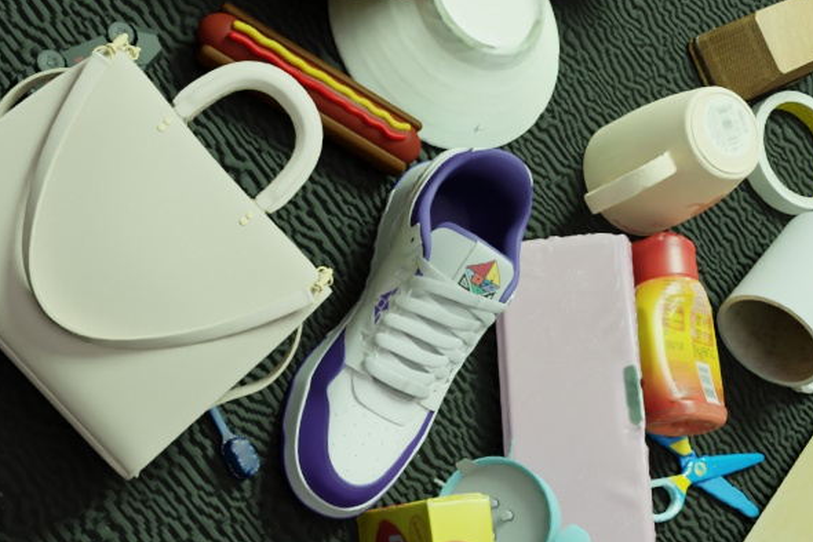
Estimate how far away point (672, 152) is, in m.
0.805
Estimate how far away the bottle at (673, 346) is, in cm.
85.0
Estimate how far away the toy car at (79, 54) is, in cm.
70.5
